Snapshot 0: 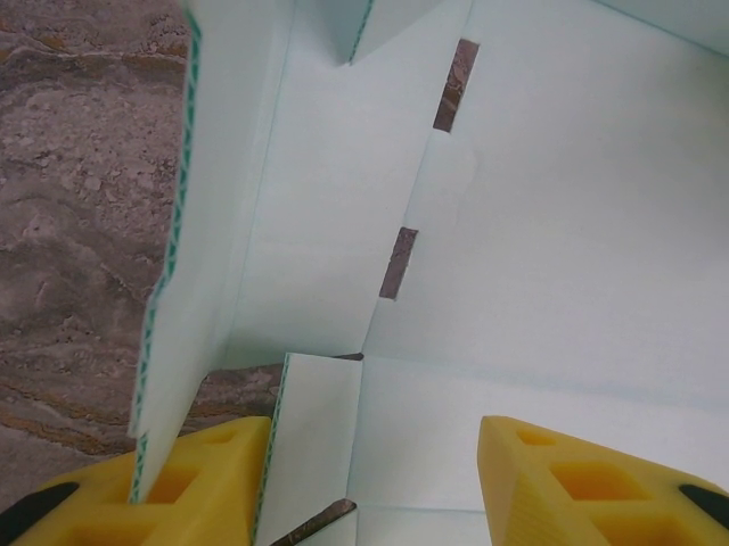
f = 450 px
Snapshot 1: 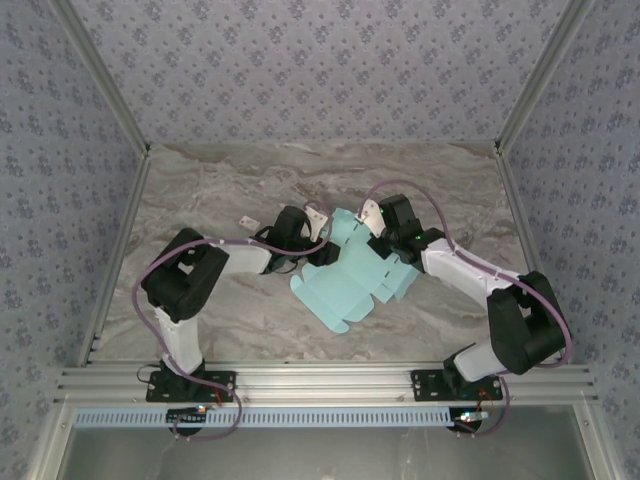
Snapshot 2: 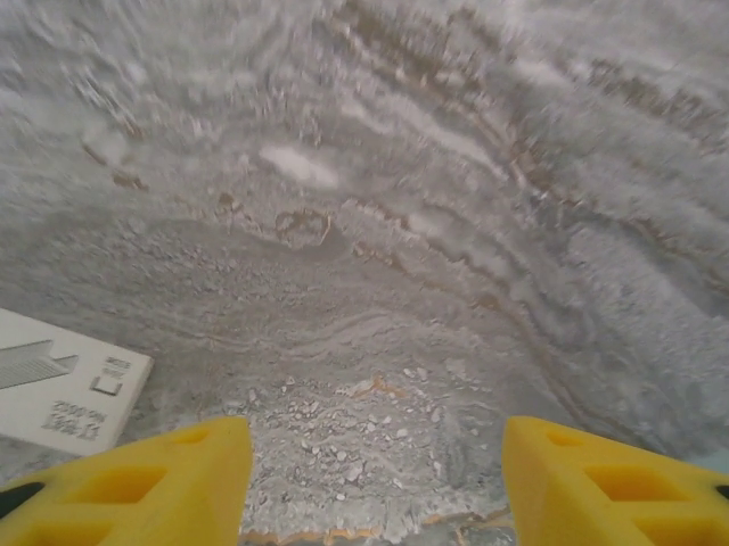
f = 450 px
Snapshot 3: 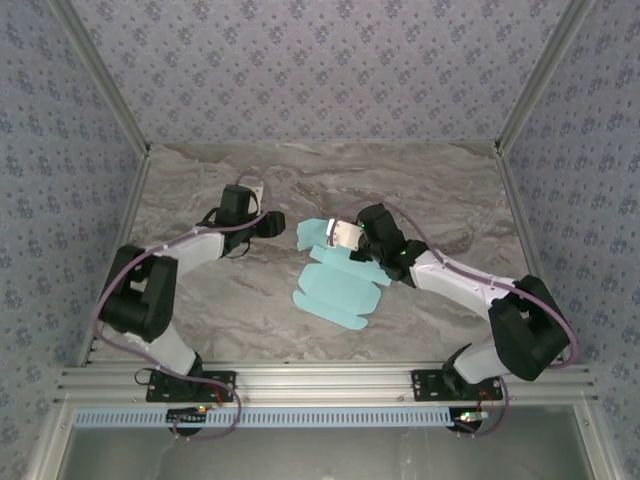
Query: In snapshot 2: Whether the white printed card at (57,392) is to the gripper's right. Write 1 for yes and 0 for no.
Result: 0
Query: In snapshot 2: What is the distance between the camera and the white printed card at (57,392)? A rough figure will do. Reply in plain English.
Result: The white printed card at (57,392) sits about 122mm away.
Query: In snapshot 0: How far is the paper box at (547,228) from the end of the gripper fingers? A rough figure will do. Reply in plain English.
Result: Looks like 77mm.
